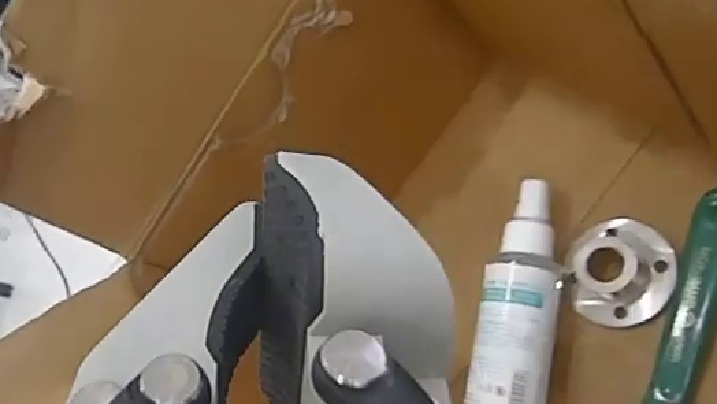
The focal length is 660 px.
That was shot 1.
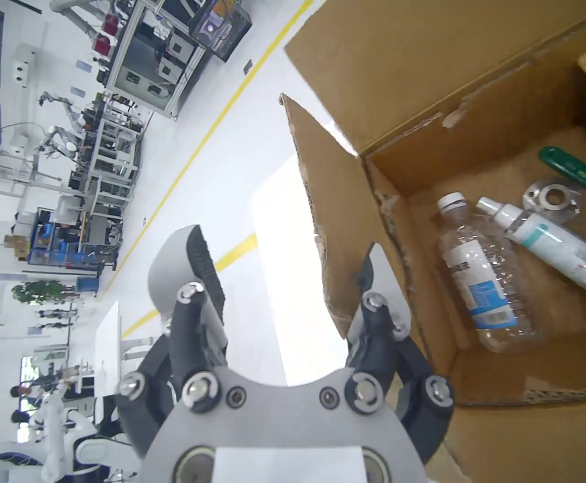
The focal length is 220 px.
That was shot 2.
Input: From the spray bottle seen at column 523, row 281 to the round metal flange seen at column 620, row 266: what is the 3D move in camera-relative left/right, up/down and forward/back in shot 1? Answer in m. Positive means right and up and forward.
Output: 0.052, 0.007, 0.003
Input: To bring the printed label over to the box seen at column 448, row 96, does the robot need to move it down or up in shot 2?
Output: up
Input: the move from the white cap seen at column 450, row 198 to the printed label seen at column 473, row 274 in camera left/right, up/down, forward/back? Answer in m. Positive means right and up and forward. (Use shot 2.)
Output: 0.004, -0.086, -0.029
